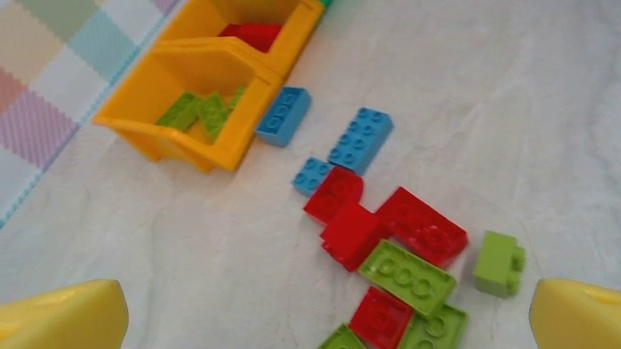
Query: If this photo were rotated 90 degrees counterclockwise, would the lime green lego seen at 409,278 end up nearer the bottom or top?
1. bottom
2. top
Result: 2
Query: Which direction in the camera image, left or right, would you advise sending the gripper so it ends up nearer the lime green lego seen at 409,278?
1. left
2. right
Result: 2
